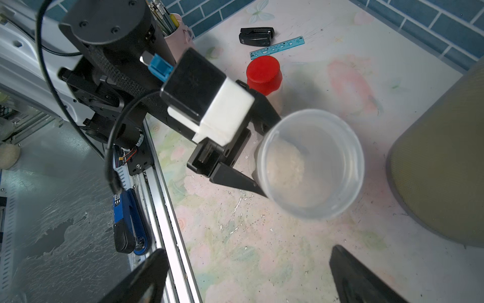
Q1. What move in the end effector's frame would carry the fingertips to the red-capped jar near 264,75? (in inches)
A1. Shift 1.4 inches to the right, 2.9 inches up and 11.5 inches forward.

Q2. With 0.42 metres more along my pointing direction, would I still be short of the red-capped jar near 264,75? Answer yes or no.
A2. no

